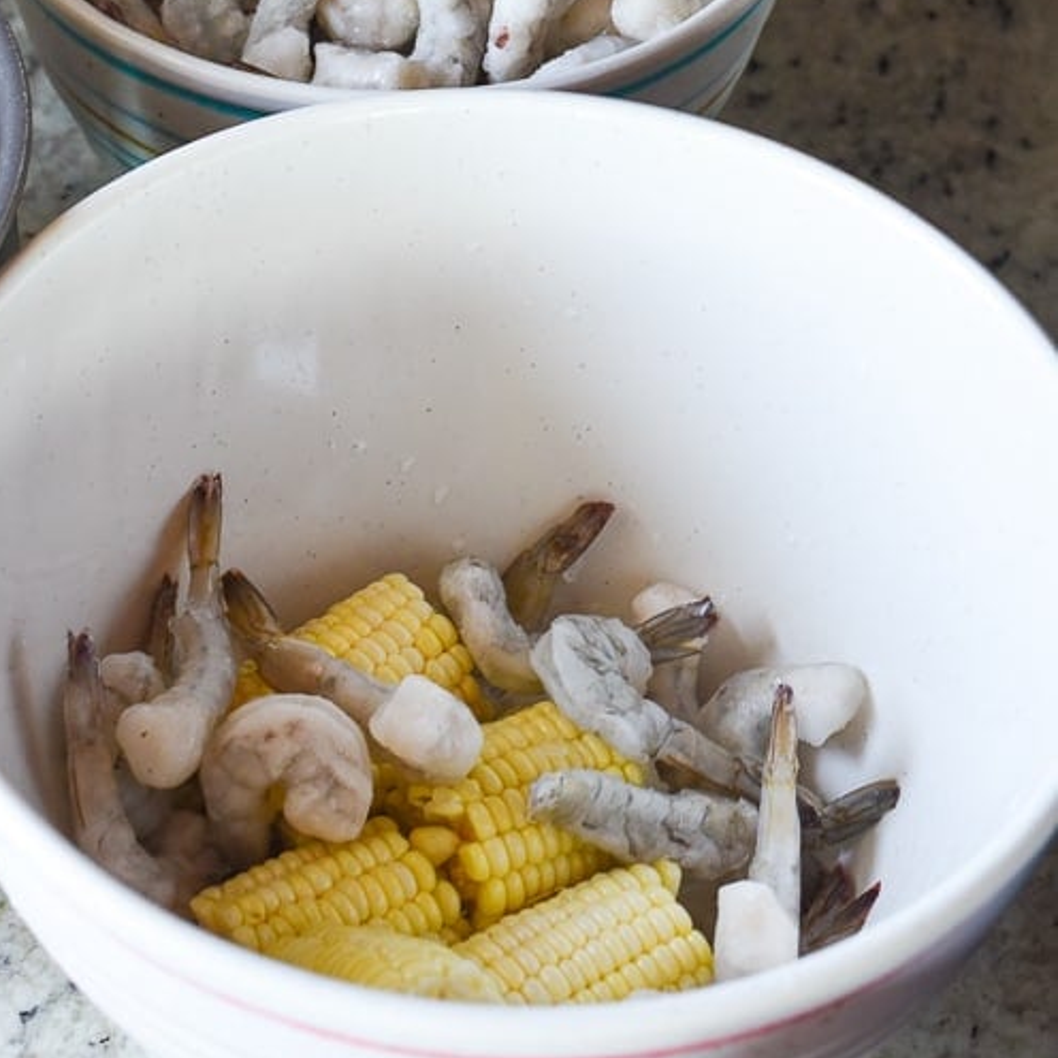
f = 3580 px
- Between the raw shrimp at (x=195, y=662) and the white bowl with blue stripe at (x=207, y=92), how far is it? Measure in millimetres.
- 167 mm.
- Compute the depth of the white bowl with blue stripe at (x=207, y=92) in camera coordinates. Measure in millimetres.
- 1005 mm.
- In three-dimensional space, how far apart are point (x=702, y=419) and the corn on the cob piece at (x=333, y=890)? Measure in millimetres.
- 171 mm.
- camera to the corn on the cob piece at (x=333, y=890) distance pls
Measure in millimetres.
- 885 mm.
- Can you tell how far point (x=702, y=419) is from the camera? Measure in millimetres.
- 974 mm.
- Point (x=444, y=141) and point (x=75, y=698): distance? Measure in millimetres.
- 175 mm.
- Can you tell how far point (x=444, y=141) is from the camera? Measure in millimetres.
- 953 mm.
